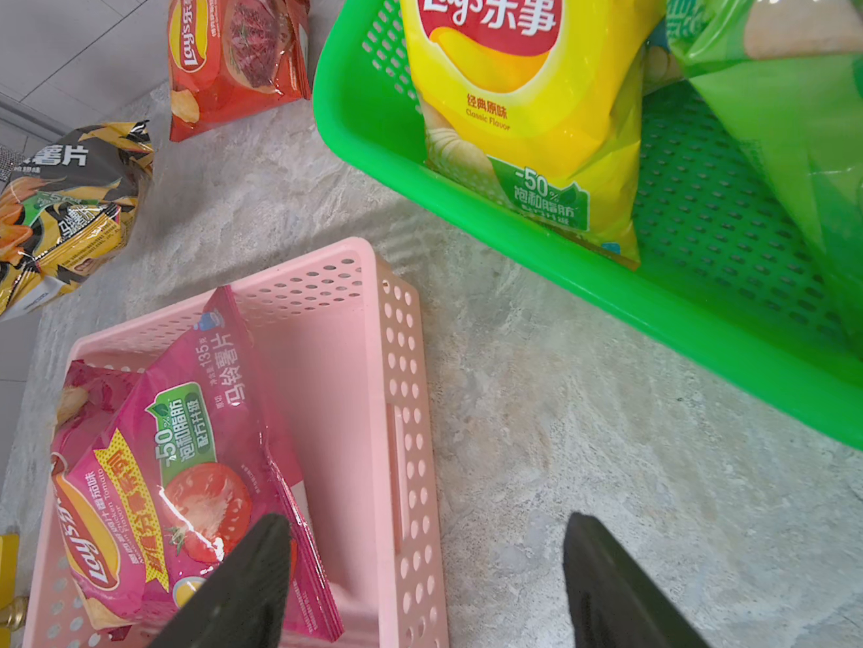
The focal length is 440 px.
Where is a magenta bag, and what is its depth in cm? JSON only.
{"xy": [190, 464], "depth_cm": 27.4}
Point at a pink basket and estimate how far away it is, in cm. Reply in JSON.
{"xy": [329, 309], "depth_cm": 35.4}
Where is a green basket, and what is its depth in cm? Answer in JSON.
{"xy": [765, 312], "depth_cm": 22.5}
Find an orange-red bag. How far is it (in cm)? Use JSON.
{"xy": [238, 15], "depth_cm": 40.4}
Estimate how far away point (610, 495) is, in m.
0.243
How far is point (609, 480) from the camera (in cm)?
24.5
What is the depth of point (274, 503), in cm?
28.9
